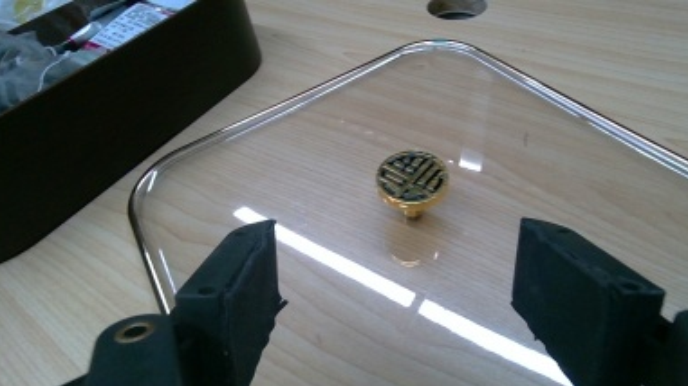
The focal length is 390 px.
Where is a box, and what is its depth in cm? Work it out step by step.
Position in the image: (71, 139)
Edge pixels: (75, 72), (130, 168)
Size in pixels = √((130 − 75)² + (168 − 72)²) = 111 px
Physical size ≈ 6.1 cm
Depth = focal length × physical size / size in pixels = 390 × 6.1 / 111 = 21.4 cm
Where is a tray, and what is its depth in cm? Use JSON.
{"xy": [403, 352], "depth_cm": 15.9}
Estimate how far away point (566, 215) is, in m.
0.192
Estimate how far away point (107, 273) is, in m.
0.199
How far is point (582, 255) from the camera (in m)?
0.077
